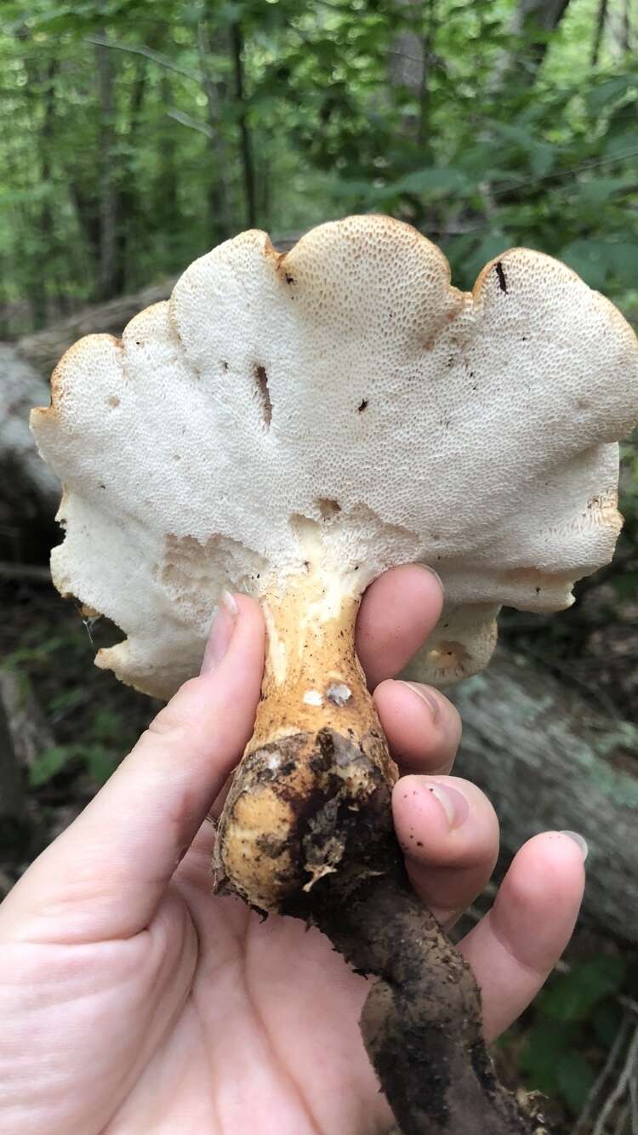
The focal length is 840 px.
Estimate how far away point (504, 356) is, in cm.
16.1
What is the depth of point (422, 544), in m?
0.19
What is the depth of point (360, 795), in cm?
16.8
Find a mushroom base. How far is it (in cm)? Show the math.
Location: (306, 816)
Opposite edges: (220, 886), (386, 750)
Apparent size = √((386 − 220)² + (886 − 750)²) = 215 px
Actual size ≈ 4.3 cm
Depth = focal length × actual size / apparent size = 840 × 4.3 / 215 = 16.8 cm
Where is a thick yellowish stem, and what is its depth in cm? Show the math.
Location: (304, 753)
Opposite edges: (277, 909), (332, 576)
Apparent size = √((332 − 277)² + (909 − 576)²) = 338 px
Actual size ≈ 6.9 cm
Depth = focal length × actual size / apparent size = 840 × 6.9 / 338 = 17.1 cm
